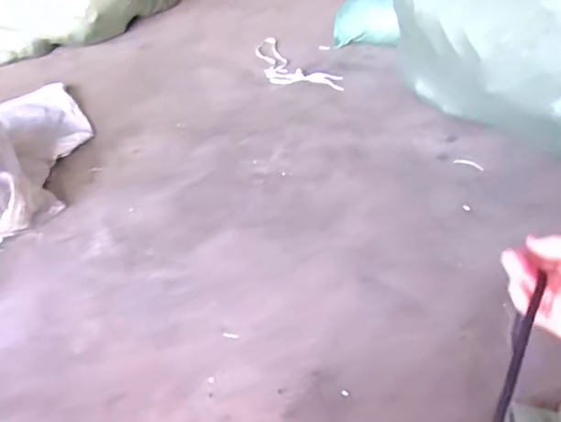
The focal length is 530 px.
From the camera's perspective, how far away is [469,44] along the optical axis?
110.9 centimetres

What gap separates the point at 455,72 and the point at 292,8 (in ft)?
3.310

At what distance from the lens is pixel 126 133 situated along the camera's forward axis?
1540 millimetres

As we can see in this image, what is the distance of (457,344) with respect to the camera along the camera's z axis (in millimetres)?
876

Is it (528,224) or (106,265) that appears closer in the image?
(106,265)

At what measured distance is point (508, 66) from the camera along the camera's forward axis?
107.9 cm

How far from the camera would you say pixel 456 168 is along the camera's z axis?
49.38 inches

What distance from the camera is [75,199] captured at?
4.187 ft

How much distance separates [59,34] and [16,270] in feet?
3.529

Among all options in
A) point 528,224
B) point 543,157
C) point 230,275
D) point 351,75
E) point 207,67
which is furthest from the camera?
point 207,67

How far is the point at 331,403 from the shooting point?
83.3 cm

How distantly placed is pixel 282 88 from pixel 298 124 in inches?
8.55

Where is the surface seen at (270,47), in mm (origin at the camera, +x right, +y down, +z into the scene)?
(-33, -556, 1816)

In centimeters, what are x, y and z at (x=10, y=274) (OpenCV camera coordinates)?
(-56.6, 13.4, 112.0)

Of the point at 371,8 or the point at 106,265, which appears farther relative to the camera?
the point at 371,8

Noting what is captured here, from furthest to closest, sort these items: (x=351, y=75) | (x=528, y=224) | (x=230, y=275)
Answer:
1. (x=351, y=75)
2. (x=528, y=224)
3. (x=230, y=275)

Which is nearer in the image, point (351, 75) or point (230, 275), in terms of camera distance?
point (230, 275)

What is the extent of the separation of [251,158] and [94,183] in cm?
39.2

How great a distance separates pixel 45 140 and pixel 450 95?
105.8 cm

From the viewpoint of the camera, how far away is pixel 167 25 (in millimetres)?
2041

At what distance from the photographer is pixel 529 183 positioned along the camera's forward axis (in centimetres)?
126.0

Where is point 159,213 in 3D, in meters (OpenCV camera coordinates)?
(-0.270, 0.005, 1.196)

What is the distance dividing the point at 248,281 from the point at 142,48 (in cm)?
123.9
